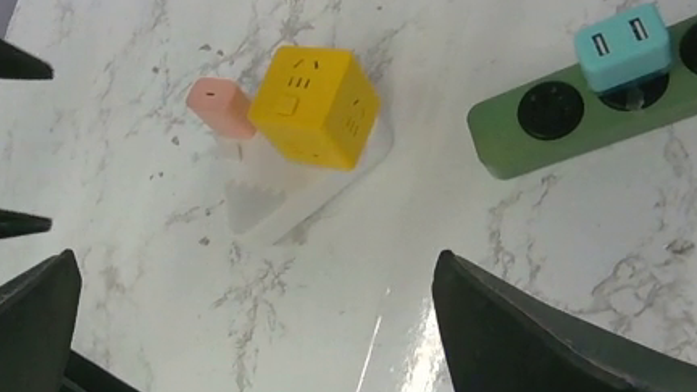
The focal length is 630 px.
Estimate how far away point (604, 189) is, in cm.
37.5
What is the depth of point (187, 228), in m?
0.550
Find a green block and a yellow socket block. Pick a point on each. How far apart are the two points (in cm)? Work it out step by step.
Green block: at (507, 149), depth ~ 38.4 cm
Yellow socket block: at (317, 104), depth ~ 39.3 cm
Gap across the image ~ 11.9 cm
Depth gap = 39.3 - 38.4 = 0.9 cm
Total distance = sqrt(gap across the image**2 + depth gap**2) = sqrt(11.9**2 + 0.9**2) = 11.9 cm
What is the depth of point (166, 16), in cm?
63.0
